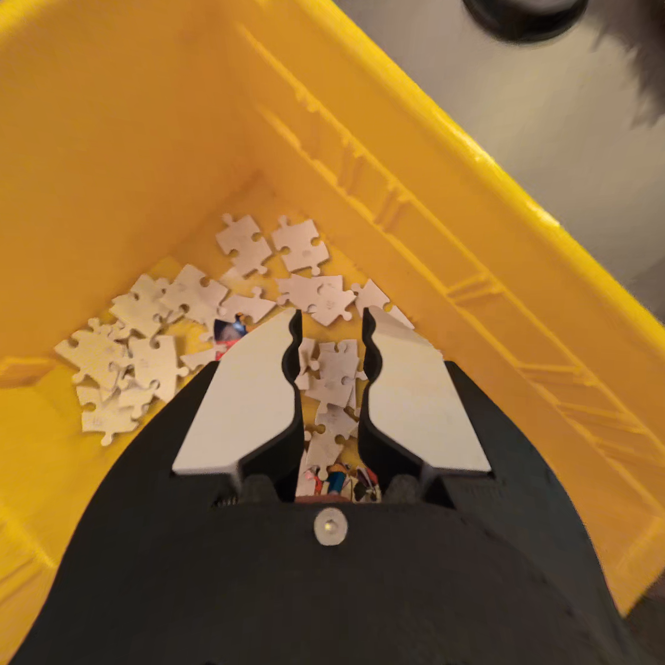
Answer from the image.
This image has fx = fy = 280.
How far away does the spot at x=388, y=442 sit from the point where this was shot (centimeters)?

~7 centimeters

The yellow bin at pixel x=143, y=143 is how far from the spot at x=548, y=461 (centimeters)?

~26 centimeters

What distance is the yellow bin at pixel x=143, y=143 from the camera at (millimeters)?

~113 millimeters

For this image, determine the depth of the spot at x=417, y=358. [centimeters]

~9 centimeters

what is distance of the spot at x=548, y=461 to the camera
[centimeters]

~17 centimeters

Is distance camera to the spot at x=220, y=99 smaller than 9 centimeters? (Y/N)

N

